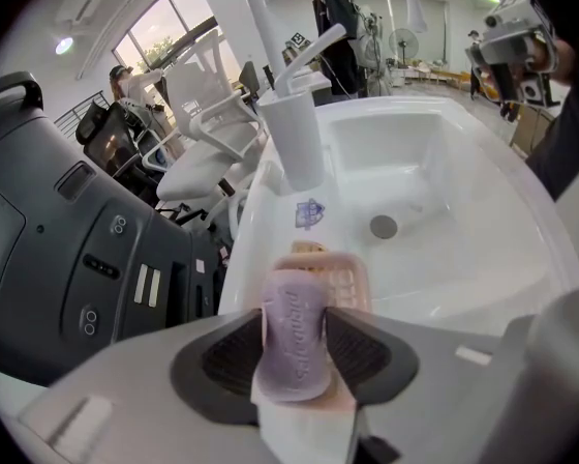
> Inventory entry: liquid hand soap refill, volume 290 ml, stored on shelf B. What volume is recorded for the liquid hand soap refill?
290 ml
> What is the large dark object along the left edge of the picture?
It is a dark grey hard-shell case with a carrying handle.
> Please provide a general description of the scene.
A gripper is shown in a bright indoor workspace, above a white sink-like basin with a white faucet. Office chairs and a person wearing a cap are visible near the windows, and further equipment, including a fan, stands in the background.
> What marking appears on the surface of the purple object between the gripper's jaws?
Raised or embossed lettering runs along its surface.
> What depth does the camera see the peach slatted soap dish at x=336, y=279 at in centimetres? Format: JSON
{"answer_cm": 13}
